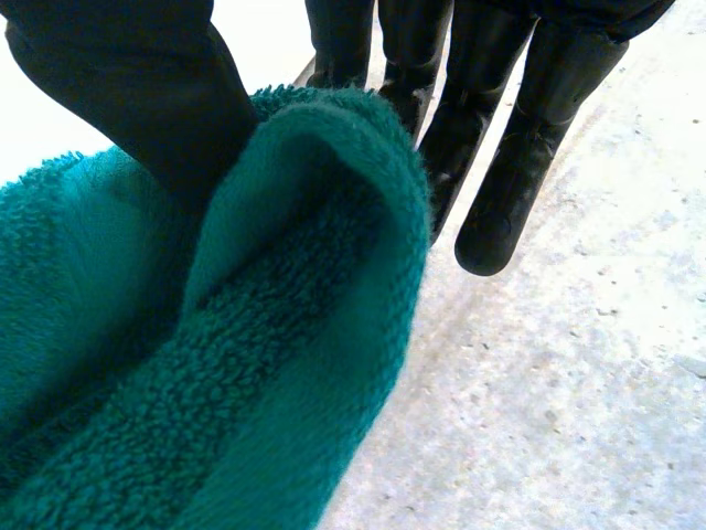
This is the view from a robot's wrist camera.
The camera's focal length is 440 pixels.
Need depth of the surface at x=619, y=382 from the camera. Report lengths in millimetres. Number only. 589
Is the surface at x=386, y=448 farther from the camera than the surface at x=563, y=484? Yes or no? yes
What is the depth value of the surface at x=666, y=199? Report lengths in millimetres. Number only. 629
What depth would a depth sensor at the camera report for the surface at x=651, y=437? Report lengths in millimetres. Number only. 560
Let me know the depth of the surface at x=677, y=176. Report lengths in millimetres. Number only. 632
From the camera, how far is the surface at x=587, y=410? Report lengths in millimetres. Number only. 594
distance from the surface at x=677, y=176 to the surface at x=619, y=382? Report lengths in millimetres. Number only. 315
